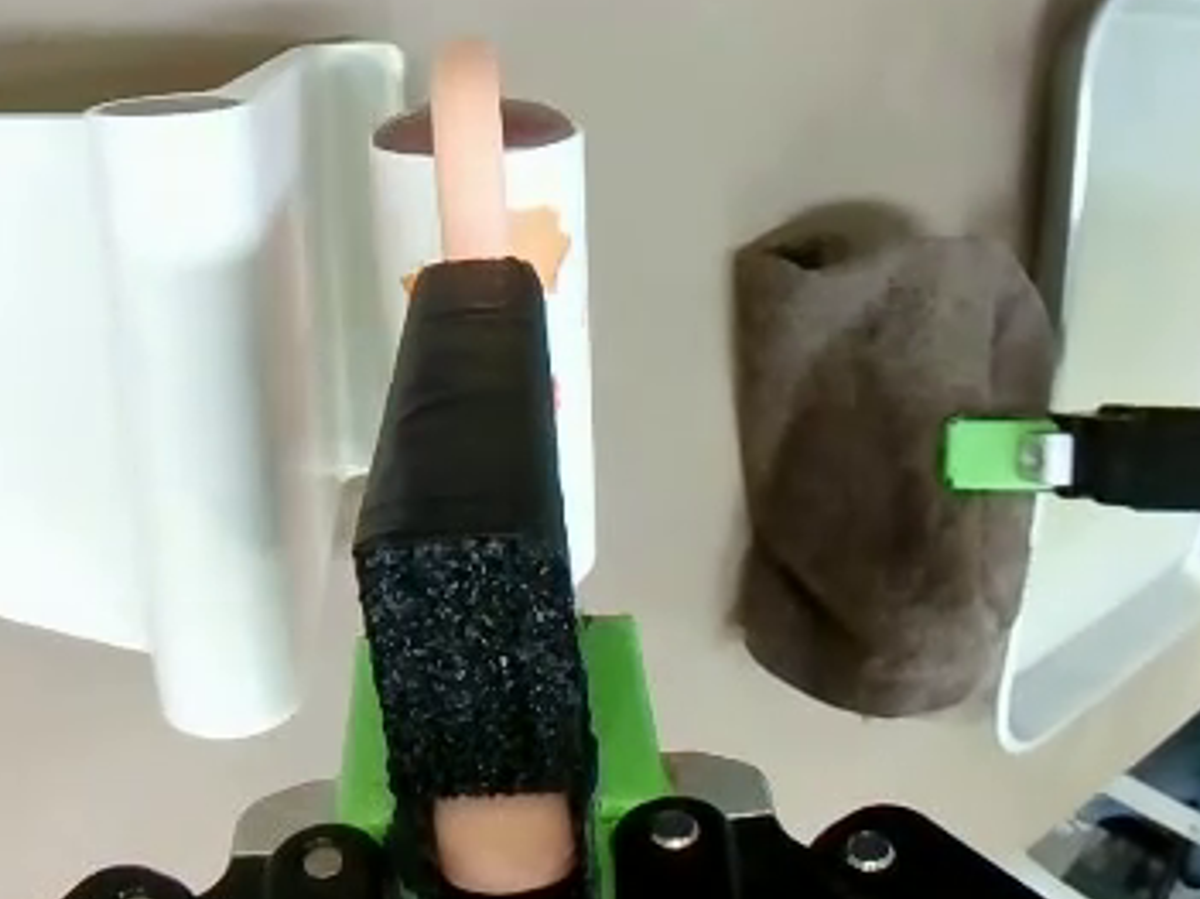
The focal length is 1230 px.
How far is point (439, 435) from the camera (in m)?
0.122
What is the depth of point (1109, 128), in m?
0.488
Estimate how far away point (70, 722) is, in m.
0.289
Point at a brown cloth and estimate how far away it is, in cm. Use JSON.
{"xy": [883, 329], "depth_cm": 37.2}
